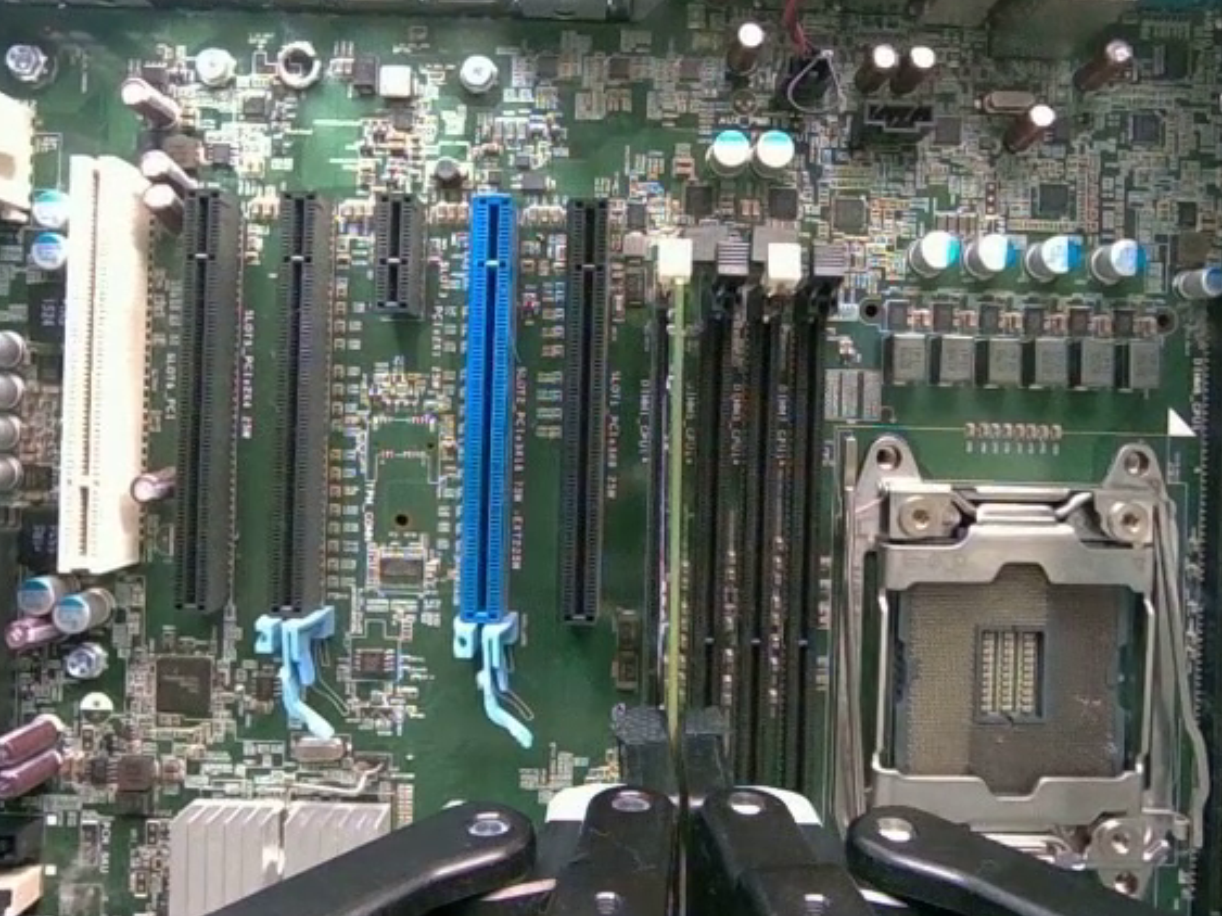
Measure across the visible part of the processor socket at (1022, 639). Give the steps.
Actual size: about 7.6 cm
Opposite edges: (1016, 835), (1028, 488)
Apparent size = sqrt((1028 - 1016)^2 + (835 - 488)^2) = 347 px
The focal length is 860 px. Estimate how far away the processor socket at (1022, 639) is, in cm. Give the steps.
Depth = focal length * actual size / apparent size = 860 * 7.6 / 347 = 18.8 cm
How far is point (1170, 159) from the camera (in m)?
0.191
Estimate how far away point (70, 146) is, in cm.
18.7
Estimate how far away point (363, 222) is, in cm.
18.8
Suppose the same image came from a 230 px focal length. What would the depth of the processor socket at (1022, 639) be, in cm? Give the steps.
Depth = focal length * actual size / apparent size = 230 * 7.6 / 347 = 5.0 cm
